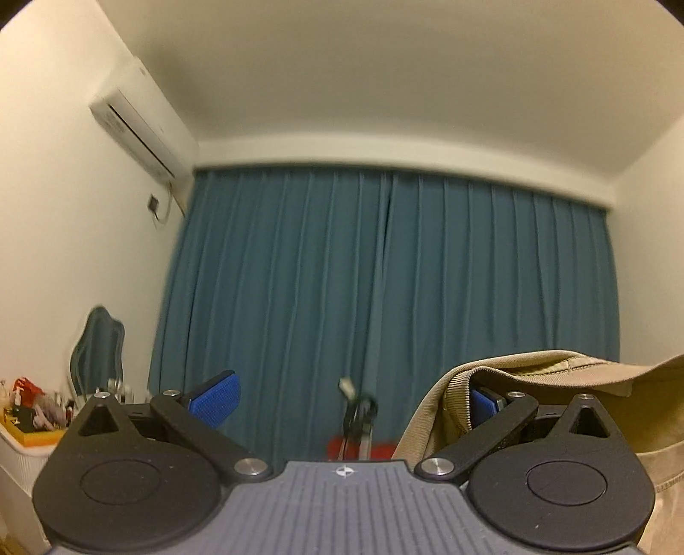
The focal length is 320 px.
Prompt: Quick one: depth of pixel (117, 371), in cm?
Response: 145.6 centimeters.

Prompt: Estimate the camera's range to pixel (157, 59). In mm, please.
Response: 1153 millimeters.

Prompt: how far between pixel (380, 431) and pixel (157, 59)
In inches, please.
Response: 99.3 inches.

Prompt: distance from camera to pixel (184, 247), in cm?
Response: 207.9 centimeters.

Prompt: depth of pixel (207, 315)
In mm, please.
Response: 1973 millimeters.

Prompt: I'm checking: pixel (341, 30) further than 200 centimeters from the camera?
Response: No.

